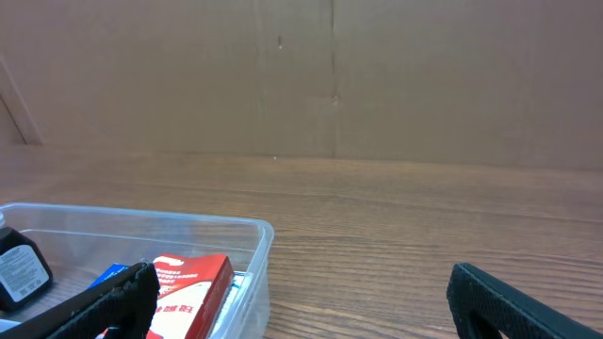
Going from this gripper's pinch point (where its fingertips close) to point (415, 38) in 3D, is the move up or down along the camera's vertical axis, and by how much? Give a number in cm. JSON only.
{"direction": "up", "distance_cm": 25.6}

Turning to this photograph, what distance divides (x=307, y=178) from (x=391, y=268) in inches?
10.15

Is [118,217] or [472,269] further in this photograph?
[118,217]

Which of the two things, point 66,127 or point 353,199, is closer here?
point 353,199

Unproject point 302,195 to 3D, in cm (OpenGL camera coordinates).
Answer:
(0.7, -4.6, -52.0)

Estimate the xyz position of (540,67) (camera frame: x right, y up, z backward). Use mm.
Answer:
(392, 164, -491)

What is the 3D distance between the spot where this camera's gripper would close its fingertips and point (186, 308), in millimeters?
168

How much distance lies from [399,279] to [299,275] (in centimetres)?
11.3

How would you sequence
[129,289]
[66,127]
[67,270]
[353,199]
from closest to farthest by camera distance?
[129,289], [67,270], [353,199], [66,127]

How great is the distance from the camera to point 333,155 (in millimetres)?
653

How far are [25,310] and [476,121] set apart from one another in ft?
2.296

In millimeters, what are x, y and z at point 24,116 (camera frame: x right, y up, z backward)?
(-750, 142, -826)

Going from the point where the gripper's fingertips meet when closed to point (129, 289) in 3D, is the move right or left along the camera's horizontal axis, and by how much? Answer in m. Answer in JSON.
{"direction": "left", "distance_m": 0.045}

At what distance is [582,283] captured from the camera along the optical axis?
31.6cm

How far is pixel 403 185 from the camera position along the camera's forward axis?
529 mm

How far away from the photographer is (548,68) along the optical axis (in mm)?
490

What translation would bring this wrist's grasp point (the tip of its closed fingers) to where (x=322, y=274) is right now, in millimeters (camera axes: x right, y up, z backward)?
(28, -88, -257)

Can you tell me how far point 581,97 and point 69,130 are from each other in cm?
112.0

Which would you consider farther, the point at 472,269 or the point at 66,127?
the point at 66,127

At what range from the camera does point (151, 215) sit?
0.311m

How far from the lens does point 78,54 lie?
0.692 meters

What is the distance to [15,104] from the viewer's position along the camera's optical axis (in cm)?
81.2

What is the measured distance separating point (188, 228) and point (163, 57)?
48.4 cm

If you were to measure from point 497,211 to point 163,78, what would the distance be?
0.680 meters

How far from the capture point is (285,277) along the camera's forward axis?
352mm

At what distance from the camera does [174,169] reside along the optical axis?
65.3 centimetres

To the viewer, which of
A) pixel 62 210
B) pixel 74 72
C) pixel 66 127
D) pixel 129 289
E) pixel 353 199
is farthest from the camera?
pixel 66 127
